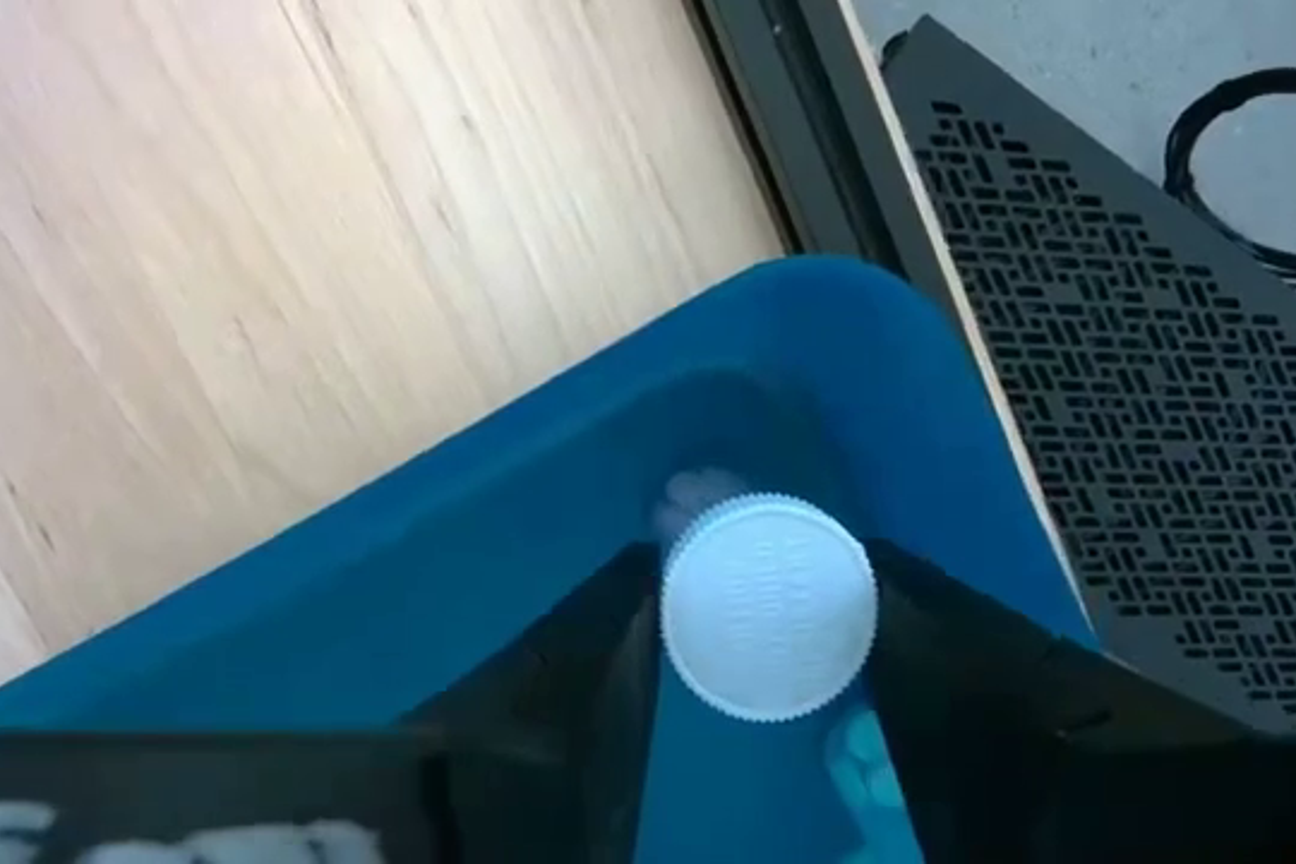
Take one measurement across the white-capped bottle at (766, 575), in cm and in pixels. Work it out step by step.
Real size ~ 2.7 cm
Opposite edges: (766, 493), (766, 721)
Size in the image = 721 - 493 = 228 px
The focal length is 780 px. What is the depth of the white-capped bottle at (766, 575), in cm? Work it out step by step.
Depth = focal length * real size / size in the image = 780 * 2.7 / 228 = 9.2 cm
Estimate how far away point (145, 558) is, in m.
0.145
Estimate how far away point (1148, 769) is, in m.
0.049
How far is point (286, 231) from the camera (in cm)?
14.3
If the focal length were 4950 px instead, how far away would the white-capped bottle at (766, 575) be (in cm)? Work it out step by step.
Depth = focal length * real size / size in the image = 4950 * 2.7 / 228 = 58.6 cm
